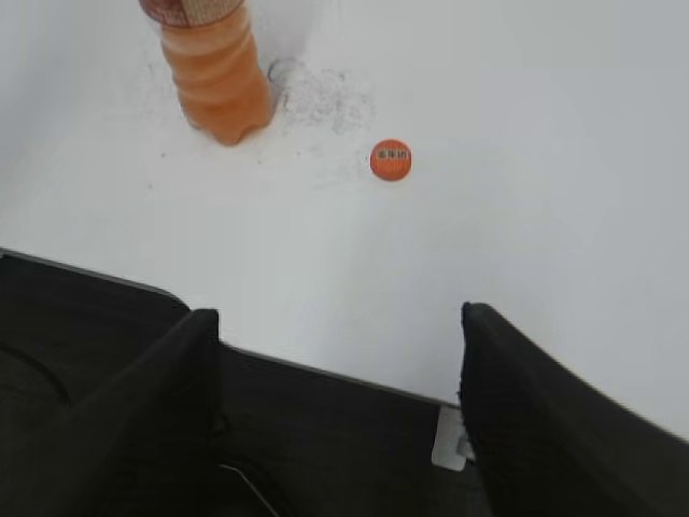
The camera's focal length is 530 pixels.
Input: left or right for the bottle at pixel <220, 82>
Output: Left.
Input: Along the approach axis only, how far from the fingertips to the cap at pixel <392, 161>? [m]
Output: It's 0.253 m.
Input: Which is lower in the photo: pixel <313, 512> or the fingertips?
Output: Pixel <313, 512> is lower in the photo.
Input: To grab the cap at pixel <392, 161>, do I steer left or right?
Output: Confirmed: right.
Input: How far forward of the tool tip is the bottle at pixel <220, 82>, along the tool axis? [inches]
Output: Something like 9.3 in.
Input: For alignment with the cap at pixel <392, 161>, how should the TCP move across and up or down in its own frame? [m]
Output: Shift 0.040 m to the right and 0.029 m down.
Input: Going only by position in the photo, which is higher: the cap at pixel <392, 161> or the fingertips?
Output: In the photo, the cap at pixel <392, 161> appears higher than the fingertips.
